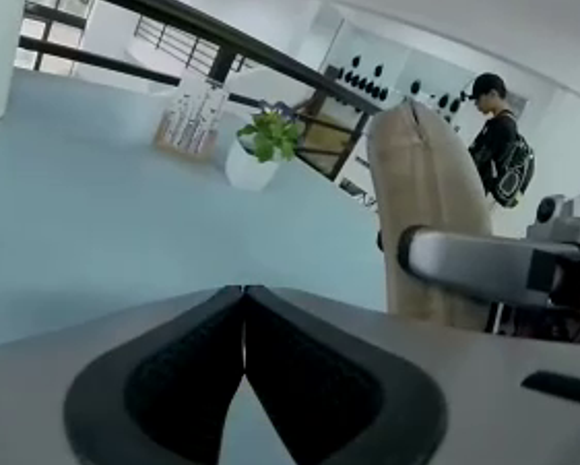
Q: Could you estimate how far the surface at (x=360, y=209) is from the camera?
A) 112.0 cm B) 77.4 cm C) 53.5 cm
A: B
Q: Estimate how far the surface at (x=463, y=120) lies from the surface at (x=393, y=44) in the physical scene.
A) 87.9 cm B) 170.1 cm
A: B
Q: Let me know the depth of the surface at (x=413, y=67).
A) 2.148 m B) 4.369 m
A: B
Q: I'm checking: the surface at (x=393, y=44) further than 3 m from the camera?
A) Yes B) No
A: A
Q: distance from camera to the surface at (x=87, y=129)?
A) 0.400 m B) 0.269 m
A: A
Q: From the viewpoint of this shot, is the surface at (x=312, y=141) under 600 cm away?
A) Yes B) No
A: A
